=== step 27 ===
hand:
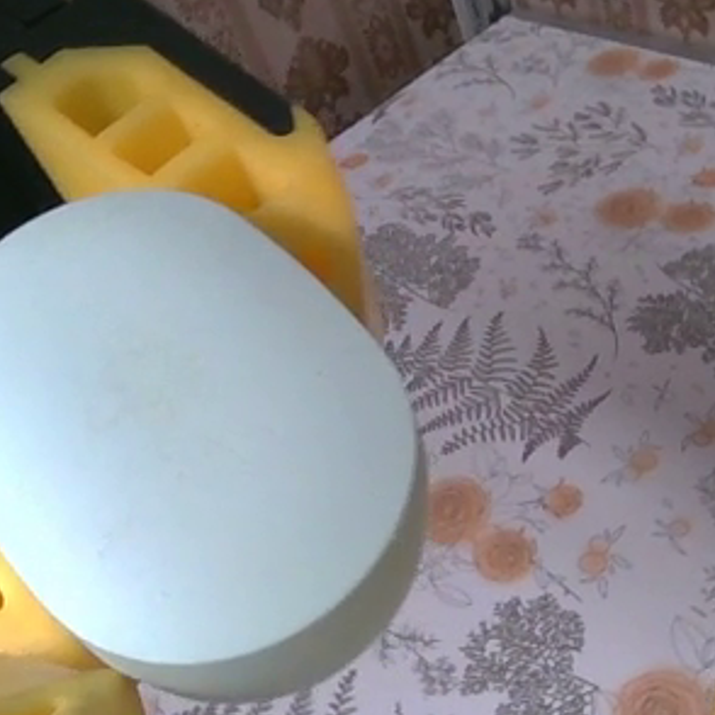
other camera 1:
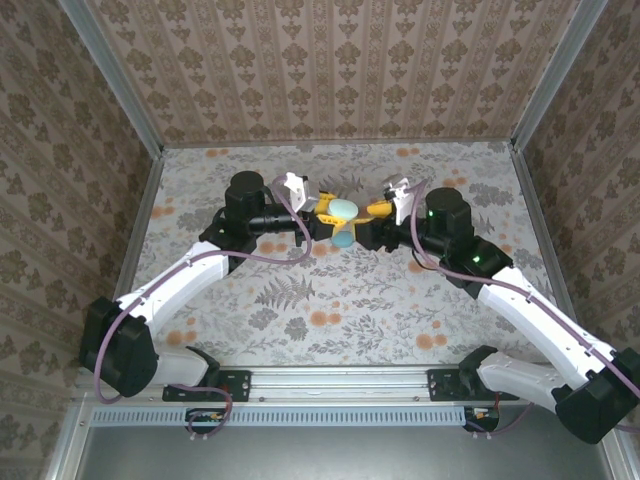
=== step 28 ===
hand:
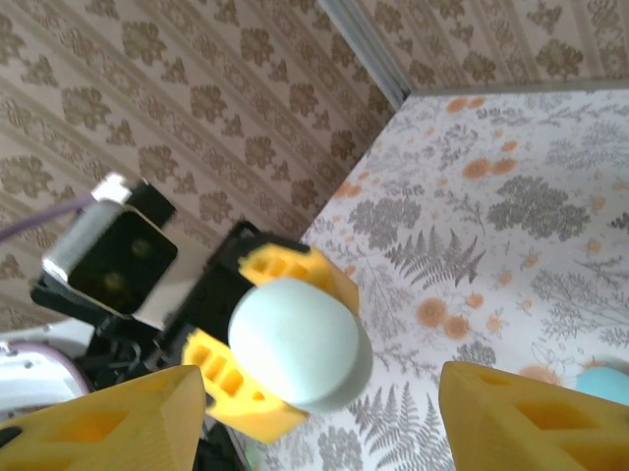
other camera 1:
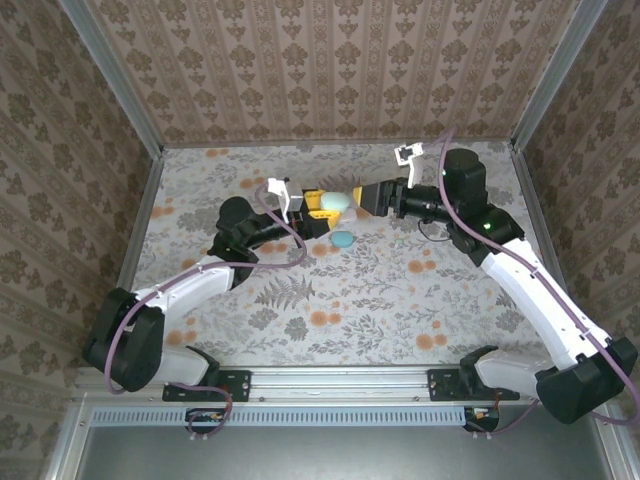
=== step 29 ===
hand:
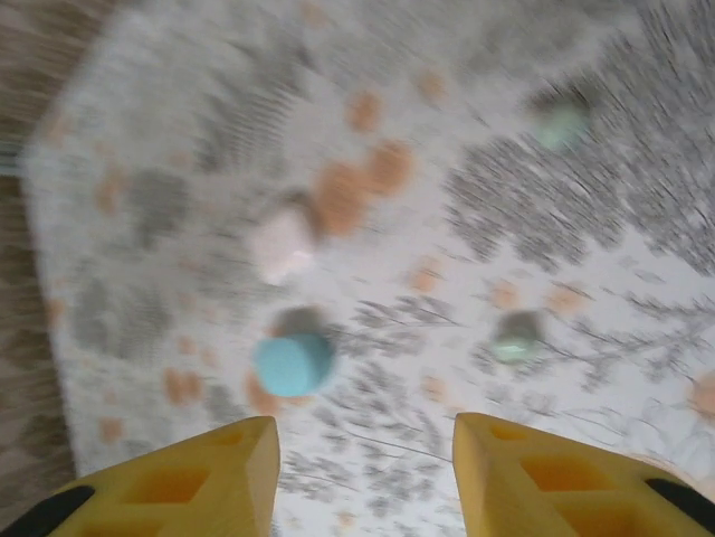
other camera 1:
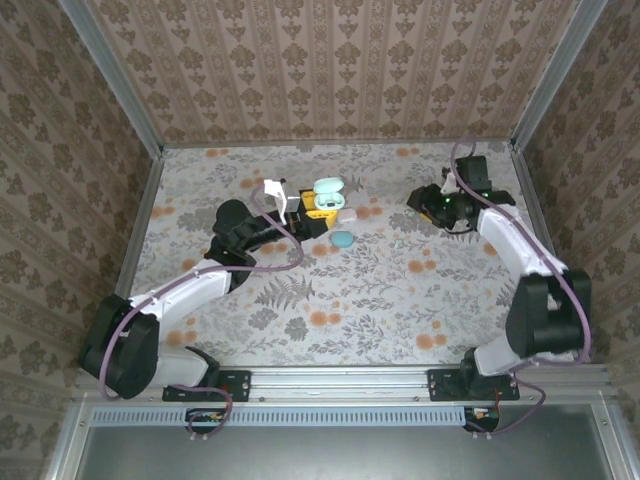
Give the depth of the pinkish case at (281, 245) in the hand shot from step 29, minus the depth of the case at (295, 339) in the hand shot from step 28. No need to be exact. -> 6 in
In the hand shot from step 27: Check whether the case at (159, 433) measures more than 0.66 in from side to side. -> Yes
